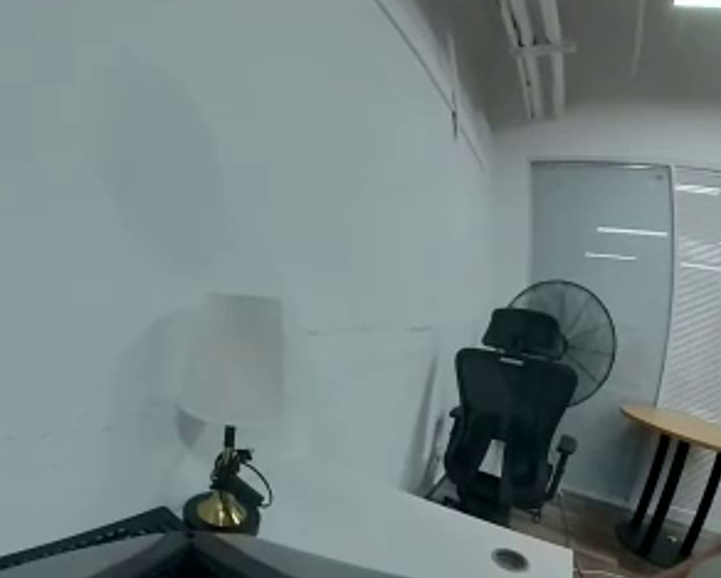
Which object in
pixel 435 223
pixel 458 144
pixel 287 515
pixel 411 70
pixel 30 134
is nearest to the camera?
pixel 30 134

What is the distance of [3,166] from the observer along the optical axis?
0.279 metres

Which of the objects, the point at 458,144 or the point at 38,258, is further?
the point at 458,144

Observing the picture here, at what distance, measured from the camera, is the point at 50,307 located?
329mm

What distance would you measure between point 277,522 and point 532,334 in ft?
4.682

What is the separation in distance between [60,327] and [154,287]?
0.151 metres

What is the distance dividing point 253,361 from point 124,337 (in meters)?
0.182

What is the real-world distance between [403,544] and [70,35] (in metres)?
0.929

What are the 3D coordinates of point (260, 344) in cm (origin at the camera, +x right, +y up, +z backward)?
(-13.3, -7.5, -49.9)

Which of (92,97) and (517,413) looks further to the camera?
(517,413)

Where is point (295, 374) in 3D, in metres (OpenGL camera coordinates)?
(-0.134, -0.183, -0.799)

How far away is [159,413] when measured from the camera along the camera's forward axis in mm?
475

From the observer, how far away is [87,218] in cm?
37.6

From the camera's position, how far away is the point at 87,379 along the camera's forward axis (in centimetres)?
37.1

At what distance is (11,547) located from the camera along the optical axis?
0.250 m

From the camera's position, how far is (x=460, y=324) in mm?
2240

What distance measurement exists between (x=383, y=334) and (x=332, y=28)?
88.0 cm

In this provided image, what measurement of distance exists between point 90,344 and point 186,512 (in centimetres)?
32.1

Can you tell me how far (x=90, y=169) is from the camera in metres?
0.378

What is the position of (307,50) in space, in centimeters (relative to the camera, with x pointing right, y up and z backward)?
(-8.1, 55.3, -83.5)

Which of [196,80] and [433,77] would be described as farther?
[433,77]

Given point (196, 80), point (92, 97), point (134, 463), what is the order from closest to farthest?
point (92, 97)
point (134, 463)
point (196, 80)

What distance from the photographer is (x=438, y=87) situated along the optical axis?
1.790 metres
